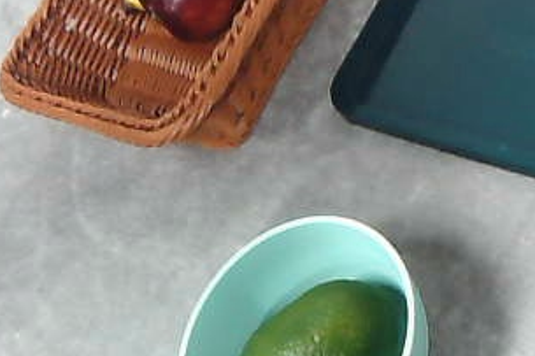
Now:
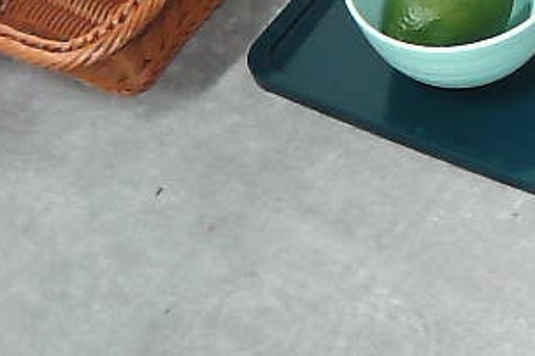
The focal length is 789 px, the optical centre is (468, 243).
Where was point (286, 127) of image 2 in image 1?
[375, 160]
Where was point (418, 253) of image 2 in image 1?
[514, 283]
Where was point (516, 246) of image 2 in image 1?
out of view
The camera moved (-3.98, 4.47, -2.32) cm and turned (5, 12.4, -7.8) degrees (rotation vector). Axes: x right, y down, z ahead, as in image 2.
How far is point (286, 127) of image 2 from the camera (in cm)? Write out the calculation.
In image 1: (375, 160)
Lens distortion: small
Corrected for the turn = (375, 160) rotated by (-5, -12.4, 7.8) degrees = (204, 203)
Disparity in x = 204 - 286 = -82 px
Pixels from centre = 204 - 468 = -264 px
Depth = (focal length * move right - pixels from centre * move ahead) / disparity = (789 * (-3.98) - (-264) * (-2.32)) / (-82) = (-3140.22 - 612.48) / (-82) = -3752.7 / (-82) = 45.8 cm
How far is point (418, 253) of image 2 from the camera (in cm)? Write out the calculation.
In image 1: (514, 283)
Lens distortion: small
Corrected for the turn = (514, 283) rotated by (-5, -12.4, 7.8) degrees = (331, 348)
Disparity in y = 348 - 253 = 95 px
Pixels from centre = 348 - 243 = 105 px
Depth = (focal length * move down - pixels from centre * move ahead) / disparity = (789 * 4.47 - 105 * (-2.32)) / 95 = (3526.83 - (-243.6)) / 95 = 3770.43 / 95 = 39.7 cm
